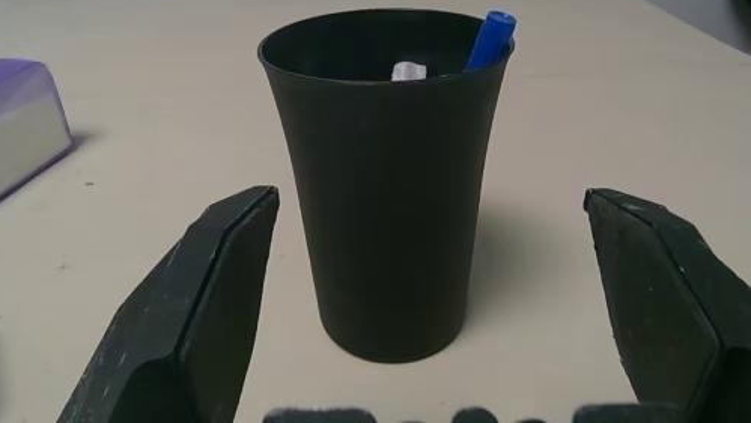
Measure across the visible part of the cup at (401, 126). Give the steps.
Actual size: about 13.1 cm
Edges: (374, 10), (453, 339)
Size in pixels = sqrt((453 - 374)^2 + (339 - 10)^2) = 338 px
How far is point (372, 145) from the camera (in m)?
0.175
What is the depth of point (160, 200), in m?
0.332
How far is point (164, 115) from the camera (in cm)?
44.2
